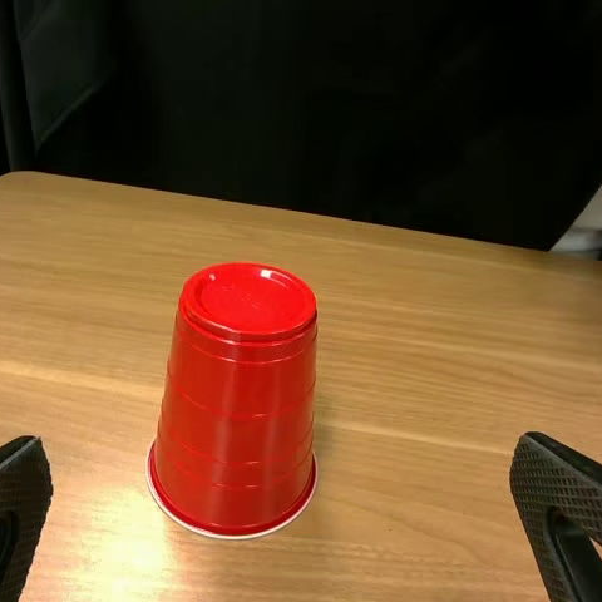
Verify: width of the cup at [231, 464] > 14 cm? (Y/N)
N.
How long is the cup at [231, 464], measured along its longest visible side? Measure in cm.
14 cm.
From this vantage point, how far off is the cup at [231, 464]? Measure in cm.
22 cm.
